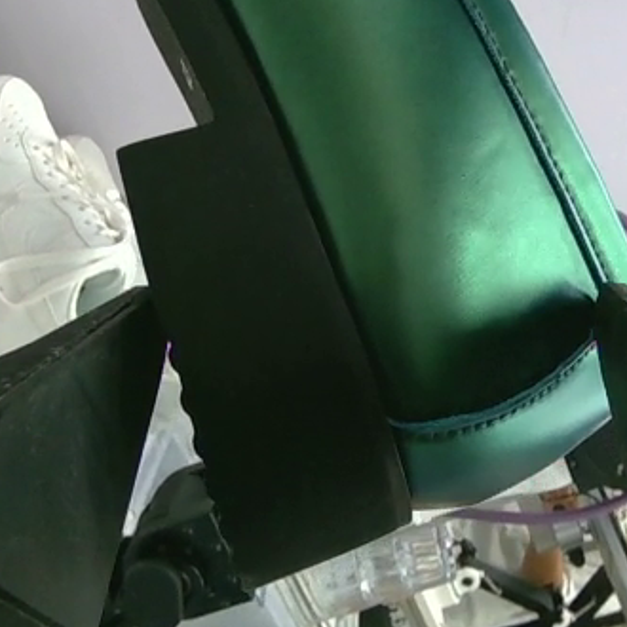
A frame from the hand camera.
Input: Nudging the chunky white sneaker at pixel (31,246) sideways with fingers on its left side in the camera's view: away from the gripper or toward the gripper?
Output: Toward the gripper
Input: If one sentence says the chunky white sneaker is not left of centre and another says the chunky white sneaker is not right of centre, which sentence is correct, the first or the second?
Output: The second
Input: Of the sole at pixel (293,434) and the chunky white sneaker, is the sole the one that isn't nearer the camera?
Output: No
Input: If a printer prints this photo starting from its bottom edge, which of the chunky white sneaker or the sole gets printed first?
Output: The sole
